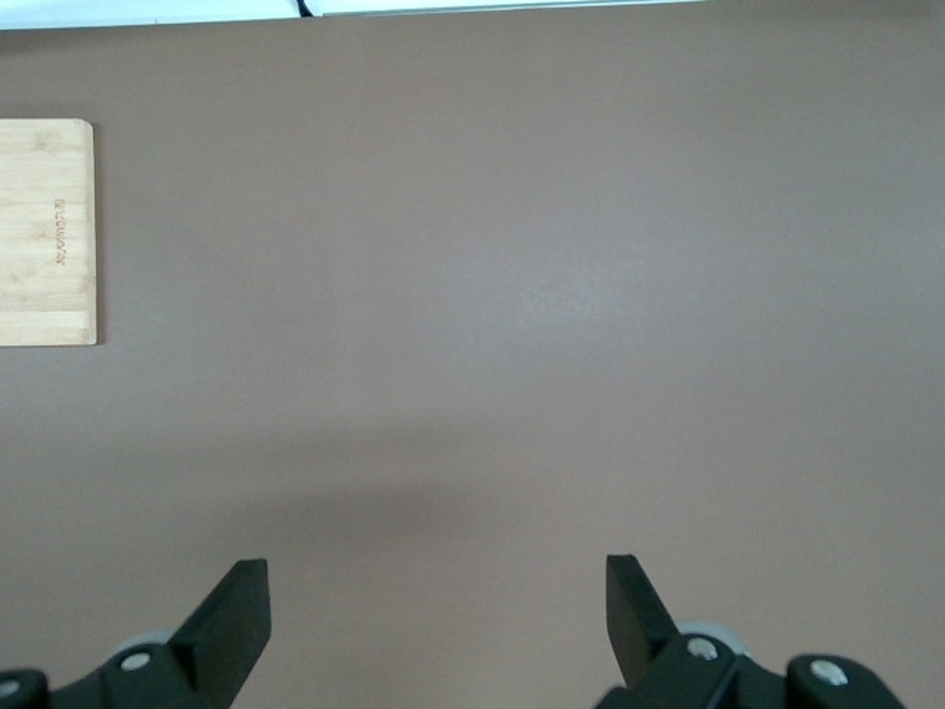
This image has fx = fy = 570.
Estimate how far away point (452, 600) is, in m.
0.622
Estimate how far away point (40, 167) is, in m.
0.596
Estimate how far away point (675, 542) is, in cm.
62.1
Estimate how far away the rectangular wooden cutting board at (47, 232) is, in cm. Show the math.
Physical size ≈ 23.7 cm
Edges: (47, 120), (47, 344)
Size in the image = 344 − 120 = 224 px
Depth = focal length × physical size / size in the image = 570 × 23.7 / 224 = 60.3 cm
